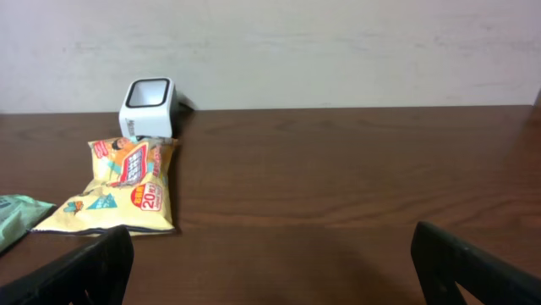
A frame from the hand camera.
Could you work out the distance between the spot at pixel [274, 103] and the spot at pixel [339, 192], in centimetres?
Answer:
Approximately 30.7 centimetres.
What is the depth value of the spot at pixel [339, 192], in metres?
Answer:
About 0.361 metres.
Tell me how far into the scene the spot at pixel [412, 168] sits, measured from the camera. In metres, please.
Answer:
Depth: 0.402 metres.
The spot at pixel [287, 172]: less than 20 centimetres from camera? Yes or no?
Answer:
no
